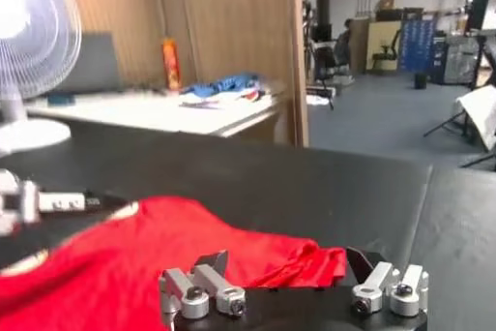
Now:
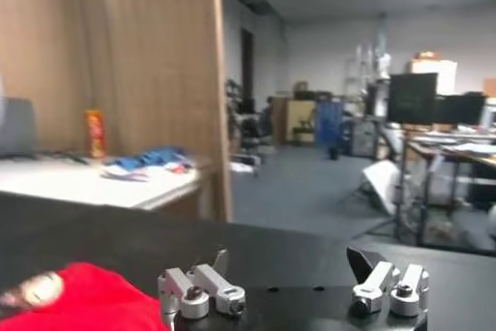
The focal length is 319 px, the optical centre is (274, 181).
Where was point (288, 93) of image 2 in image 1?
[370, 13]
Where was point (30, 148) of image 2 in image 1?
[115, 82]
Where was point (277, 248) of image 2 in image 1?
[365, 176]
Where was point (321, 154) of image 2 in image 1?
[405, 83]
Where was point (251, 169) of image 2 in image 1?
[327, 102]
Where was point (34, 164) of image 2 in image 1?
[120, 96]
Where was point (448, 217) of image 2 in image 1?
out of view
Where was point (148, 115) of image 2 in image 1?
[220, 41]
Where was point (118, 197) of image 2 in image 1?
[193, 125]
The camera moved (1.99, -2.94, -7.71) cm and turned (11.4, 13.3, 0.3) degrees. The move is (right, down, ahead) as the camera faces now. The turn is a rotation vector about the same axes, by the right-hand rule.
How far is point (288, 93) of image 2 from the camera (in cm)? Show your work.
In image 1: (370, 13)
Lens distortion: small
Corrected for the turn = (370, 13) rotated by (-11.4, -13.3, -0.3) degrees = (288, 92)
Parallax in y = 92 - 93 = -1 px, too small to triangulate
Estimated depth ≈ 739.9 cm
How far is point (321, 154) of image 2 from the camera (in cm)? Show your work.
In image 1: (405, 83)
Lens distortion: small
Corrected for the turn = (405, 83) rotated by (-11.4, -13.3, -0.3) degrees = (321, 153)
Parallax in y = 153 - 154 = -1 px, too small to triangulate
Estimated depth ≈ 625.6 cm
